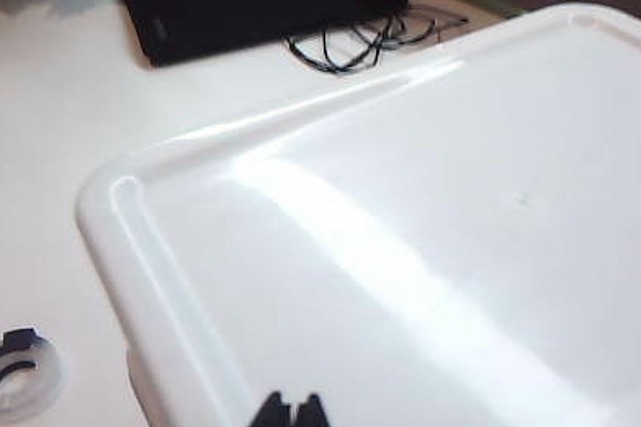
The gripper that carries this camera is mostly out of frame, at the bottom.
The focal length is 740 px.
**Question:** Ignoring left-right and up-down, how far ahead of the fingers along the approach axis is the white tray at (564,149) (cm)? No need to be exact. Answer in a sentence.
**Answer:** The forward distance from the fingertips along the gripper's axis to the white tray at (564,149) is 10 cm.

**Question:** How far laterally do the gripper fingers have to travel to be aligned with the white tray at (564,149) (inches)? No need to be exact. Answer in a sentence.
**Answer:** Seen from the wrist camera, the white tray at (564,149) is offset from the fingertips by 2 in to the right.

